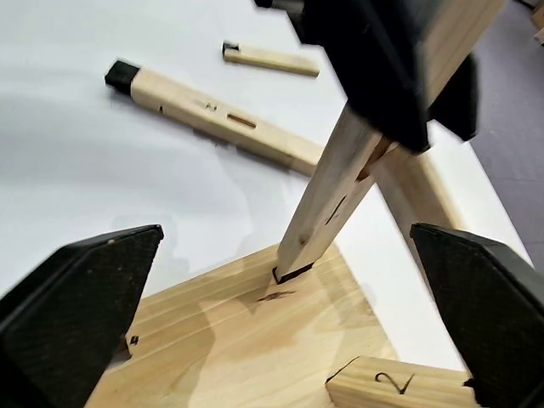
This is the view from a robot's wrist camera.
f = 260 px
depth to the surface at (163, 121) = 0.271 metres
the surface at (320, 186) → the surface at (249, 309) length = 0.118 metres
range the surface at (292, 144) to the surface at (351, 371) = 0.221 metres
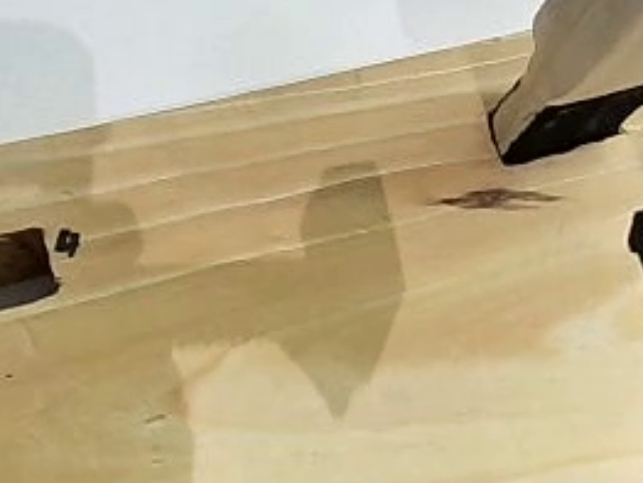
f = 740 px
depth to the surface at (96, 155) = 0.151 metres
the surface at (96, 155) → the surface at (543, 364) length = 0.101 metres
range the surface at (379, 452) to the surface at (352, 241) = 0.045 metres
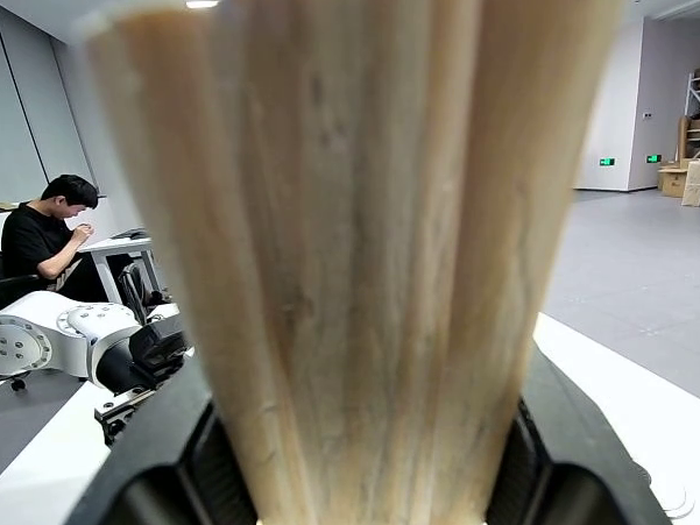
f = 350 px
depth to the surface at (12, 477) = 0.350 metres
the surface at (600, 382) → the surface at (672, 508) length = 0.158 metres
range the surface at (162, 92) to the surface at (234, 72) = 0.008 metres
